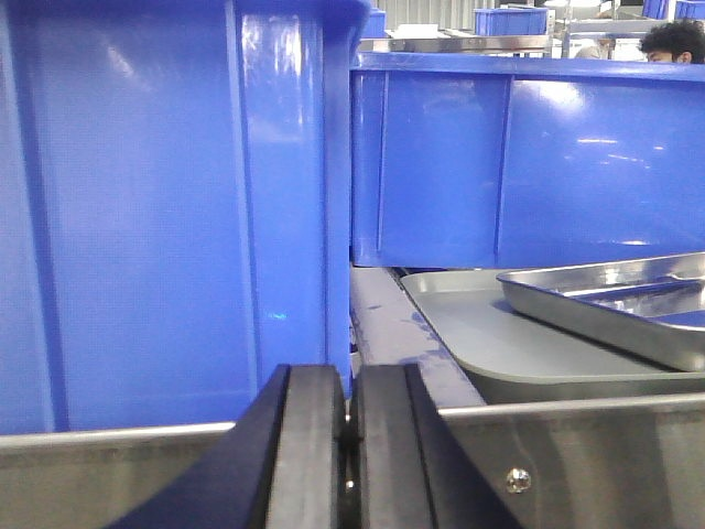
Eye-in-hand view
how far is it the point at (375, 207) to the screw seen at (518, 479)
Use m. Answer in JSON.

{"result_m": 0.273}

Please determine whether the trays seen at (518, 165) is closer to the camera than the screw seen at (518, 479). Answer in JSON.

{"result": false}

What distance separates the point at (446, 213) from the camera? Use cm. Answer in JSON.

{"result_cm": 46.1}

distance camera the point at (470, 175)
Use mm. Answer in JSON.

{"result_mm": 463}

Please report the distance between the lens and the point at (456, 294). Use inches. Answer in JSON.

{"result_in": 17.6}

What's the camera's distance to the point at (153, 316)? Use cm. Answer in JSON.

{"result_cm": 19.1}

